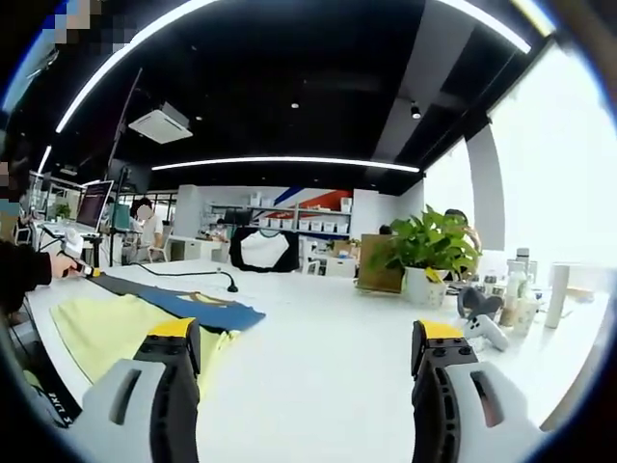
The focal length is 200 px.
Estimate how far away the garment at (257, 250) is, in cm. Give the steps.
Physical span ≈ 46.0 cm
Endpoints: (229, 248), (298, 254)
Span in the image = √((298 − 229)² + (254 − 248)²) = 69 px
Distance = focal length × physical span ÷ span in the image = 200 × 46.0 ÷ 69 = 133.3 cm
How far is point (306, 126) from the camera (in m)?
3.21
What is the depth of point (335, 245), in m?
3.27
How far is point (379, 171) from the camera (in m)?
4.50
